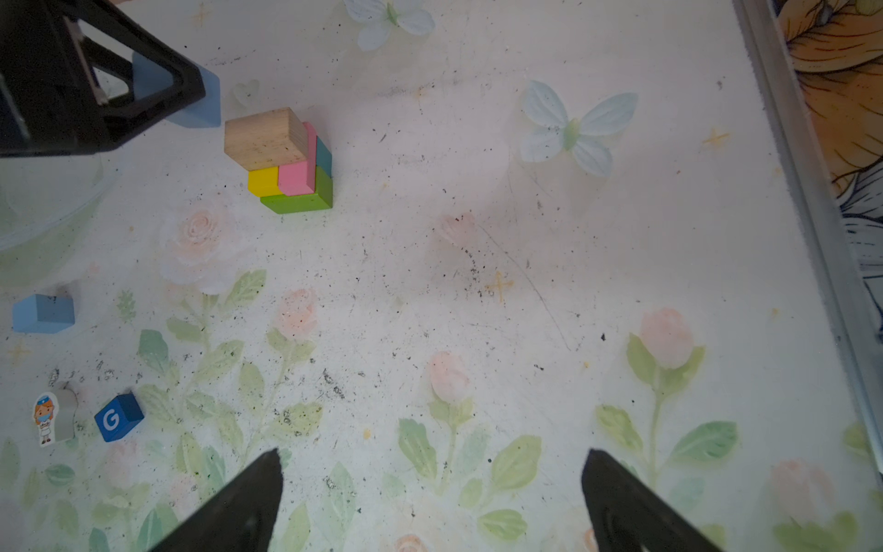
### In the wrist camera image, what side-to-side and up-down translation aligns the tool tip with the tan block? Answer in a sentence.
Along its own axes, the gripper should go toward the tan block by 13.5 centimeters to the left and 7.8 centimeters up.

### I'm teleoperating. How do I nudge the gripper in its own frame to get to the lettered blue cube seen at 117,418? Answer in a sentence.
The hand-frame displacement from the fingertips to the lettered blue cube seen at 117,418 is 30.3 centimeters to the left, 15.0 centimeters down and 15.8 centimeters forward.

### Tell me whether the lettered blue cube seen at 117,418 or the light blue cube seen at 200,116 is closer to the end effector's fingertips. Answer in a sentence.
Relative to the fingertips, the closer of the lettered blue cube seen at 117,418 and the light blue cube seen at 200,116 is the light blue cube.

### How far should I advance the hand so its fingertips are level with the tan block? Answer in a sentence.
Measured along the approach axis, the fingertips are short of the tan block by 21.9 centimeters.

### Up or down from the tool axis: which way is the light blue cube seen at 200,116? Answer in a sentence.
To aim directly at the light blue cube seen at 200,116, the end effector must shift, in its own frame, up.

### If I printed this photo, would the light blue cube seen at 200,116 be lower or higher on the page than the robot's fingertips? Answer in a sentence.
In the photo, the light blue cube seen at 200,116 appears higher than the robot's fingertips.

